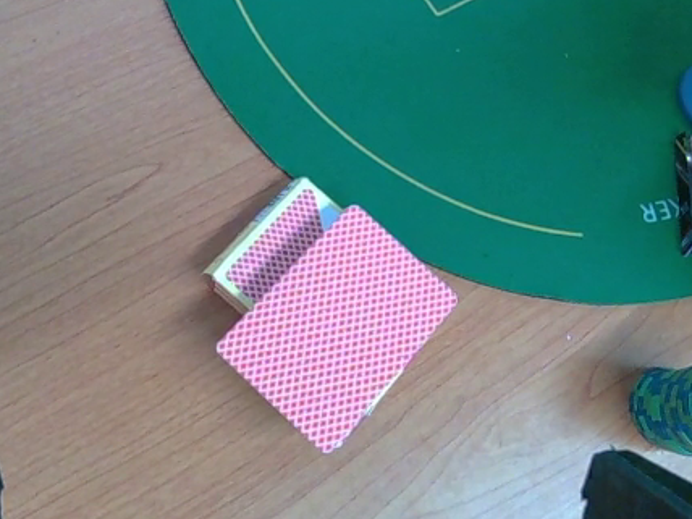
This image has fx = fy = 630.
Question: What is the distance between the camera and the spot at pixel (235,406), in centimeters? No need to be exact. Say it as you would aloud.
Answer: twenty-eight centimetres

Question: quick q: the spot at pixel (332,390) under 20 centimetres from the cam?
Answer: no

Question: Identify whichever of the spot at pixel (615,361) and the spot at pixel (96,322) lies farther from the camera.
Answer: the spot at pixel (615,361)

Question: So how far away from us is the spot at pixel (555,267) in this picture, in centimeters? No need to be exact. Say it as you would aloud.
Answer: thirty-three centimetres

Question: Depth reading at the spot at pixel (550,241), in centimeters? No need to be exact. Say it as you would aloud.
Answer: thirty-three centimetres

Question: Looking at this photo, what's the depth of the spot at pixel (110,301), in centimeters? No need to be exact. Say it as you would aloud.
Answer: twenty-eight centimetres

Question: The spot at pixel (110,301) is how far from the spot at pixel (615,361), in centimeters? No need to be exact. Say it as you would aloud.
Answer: twenty-five centimetres

